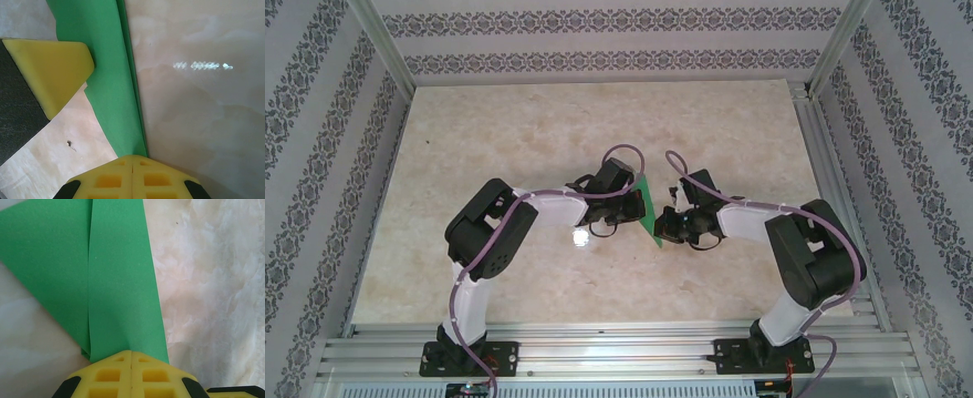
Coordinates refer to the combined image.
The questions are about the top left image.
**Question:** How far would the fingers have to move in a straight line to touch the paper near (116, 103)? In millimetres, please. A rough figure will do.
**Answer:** 35 mm

